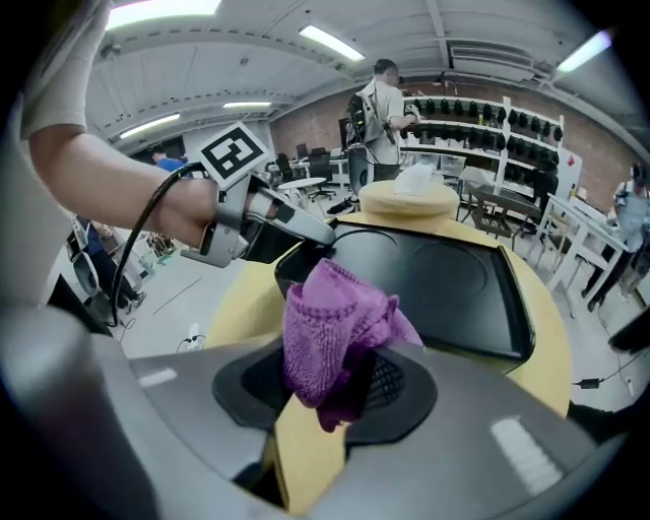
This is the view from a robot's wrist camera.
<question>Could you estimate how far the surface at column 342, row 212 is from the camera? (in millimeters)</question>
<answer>2262</answer>
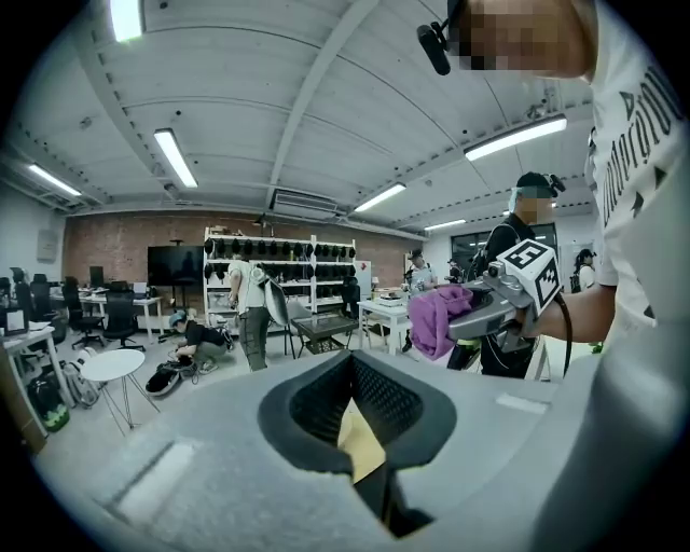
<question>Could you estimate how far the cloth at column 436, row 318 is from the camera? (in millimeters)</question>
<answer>183</answer>
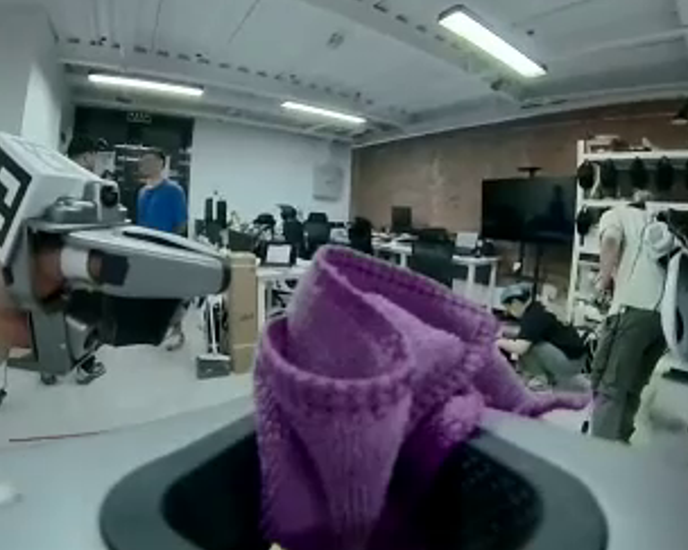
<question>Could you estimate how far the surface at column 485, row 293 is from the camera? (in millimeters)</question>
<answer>4217</answer>
